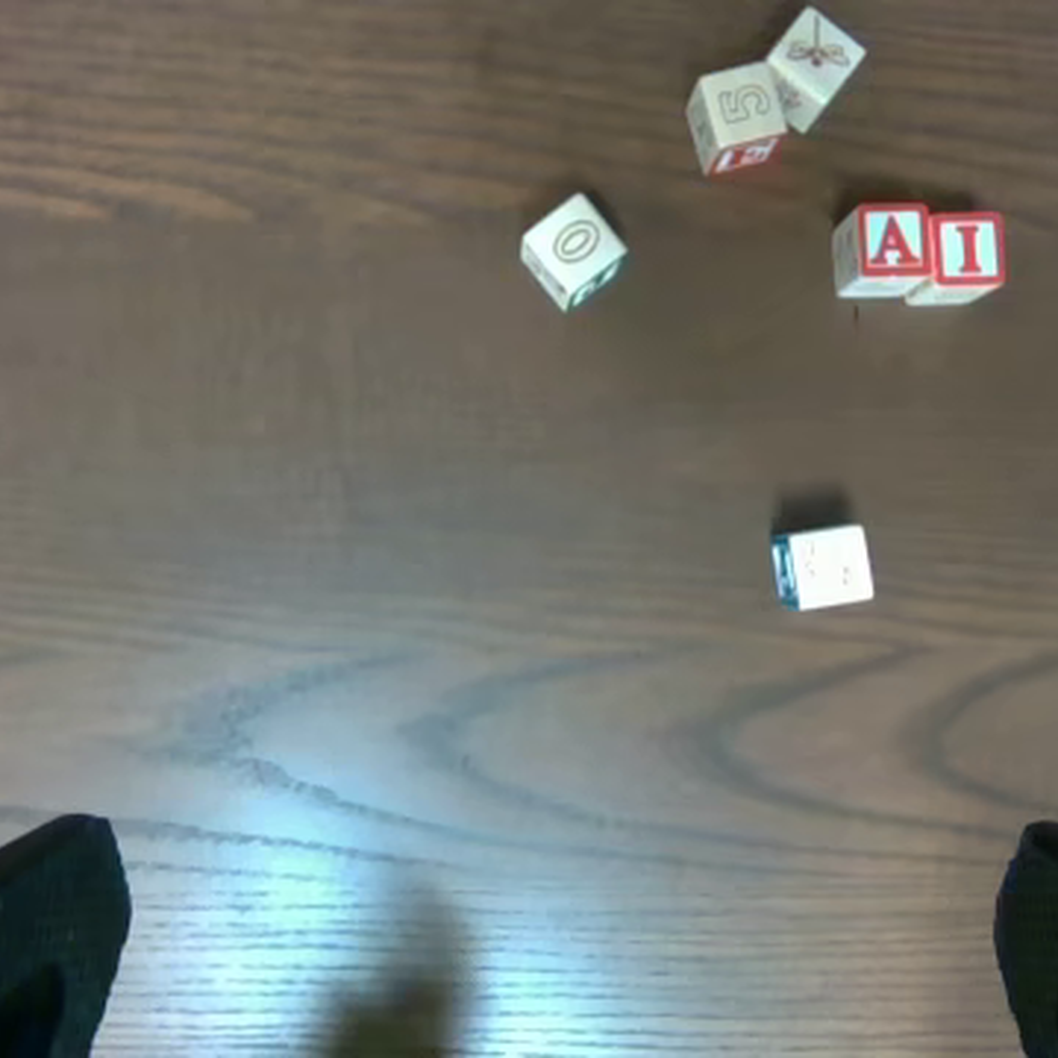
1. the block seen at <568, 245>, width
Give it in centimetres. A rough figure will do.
3 cm
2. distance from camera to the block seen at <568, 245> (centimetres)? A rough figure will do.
37 cm
